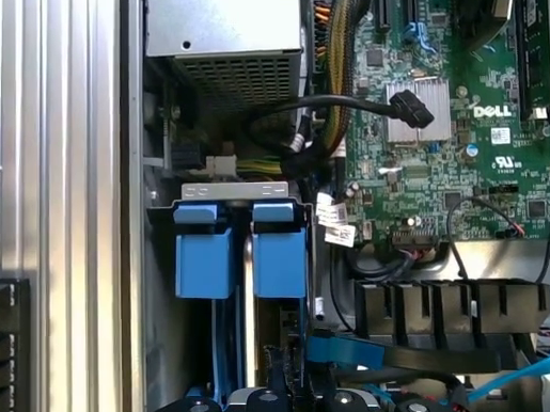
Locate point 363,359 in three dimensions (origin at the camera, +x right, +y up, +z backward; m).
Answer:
(0.033, -0.058, -0.160)

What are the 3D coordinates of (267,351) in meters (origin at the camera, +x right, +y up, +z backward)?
(-0.003, -0.059, -0.170)

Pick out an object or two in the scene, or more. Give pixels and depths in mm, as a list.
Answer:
- disk (279, 255): 172 mm

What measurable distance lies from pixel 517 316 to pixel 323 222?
0.115 metres

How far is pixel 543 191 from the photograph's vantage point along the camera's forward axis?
30.4 centimetres

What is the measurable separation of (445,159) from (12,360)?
35.7cm

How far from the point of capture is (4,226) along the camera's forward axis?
0.340 metres

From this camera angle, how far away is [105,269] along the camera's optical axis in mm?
337

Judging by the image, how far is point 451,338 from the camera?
0.748ft

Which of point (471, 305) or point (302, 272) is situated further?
point (471, 305)

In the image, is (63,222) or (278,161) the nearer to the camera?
(278,161)

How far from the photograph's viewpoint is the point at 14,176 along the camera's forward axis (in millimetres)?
342

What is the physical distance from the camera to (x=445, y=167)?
0.307m

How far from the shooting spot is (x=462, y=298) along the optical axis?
0.761 feet

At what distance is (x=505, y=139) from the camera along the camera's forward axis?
30.6 cm

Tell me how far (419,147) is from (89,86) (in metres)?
0.268

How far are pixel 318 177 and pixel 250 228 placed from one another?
0.106 meters

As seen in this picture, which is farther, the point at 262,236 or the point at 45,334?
the point at 45,334
